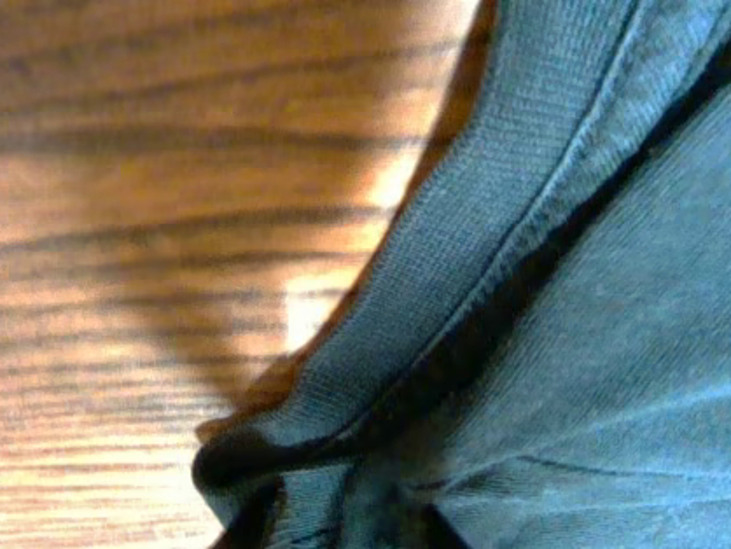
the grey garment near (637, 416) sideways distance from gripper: Right 4.6 centimetres
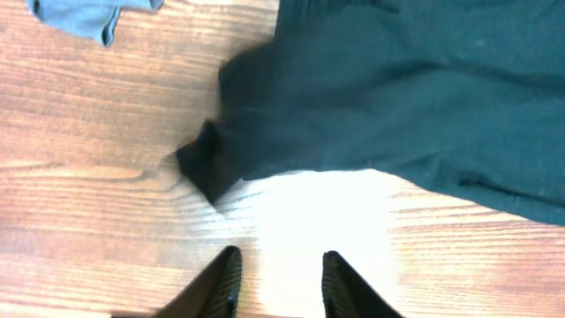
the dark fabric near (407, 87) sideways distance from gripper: Right 10.8 centimetres
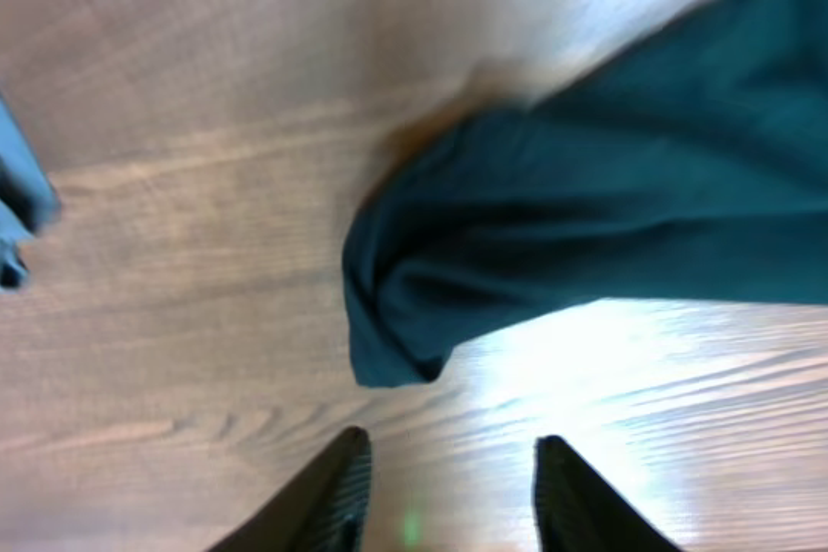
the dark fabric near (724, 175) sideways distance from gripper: Right 10.7 centimetres
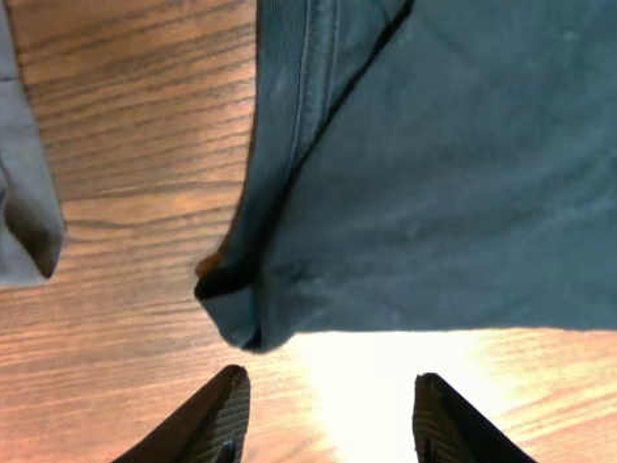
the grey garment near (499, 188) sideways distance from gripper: Right 7.0 centimetres
